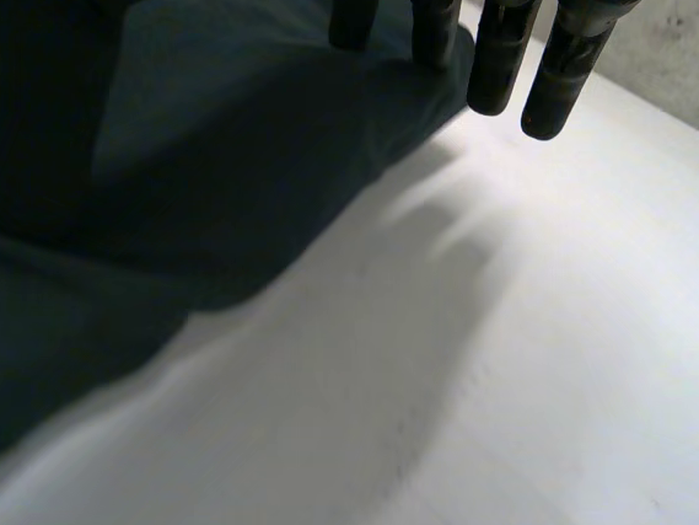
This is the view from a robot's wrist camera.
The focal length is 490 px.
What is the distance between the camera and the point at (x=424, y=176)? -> 22.5 cm
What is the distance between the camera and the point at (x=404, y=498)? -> 11.6 cm
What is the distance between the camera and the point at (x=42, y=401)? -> 10.3 cm
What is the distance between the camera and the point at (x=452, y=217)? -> 20.9 cm
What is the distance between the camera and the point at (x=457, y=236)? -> 20.1 cm
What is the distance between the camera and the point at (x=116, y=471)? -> 10.0 cm
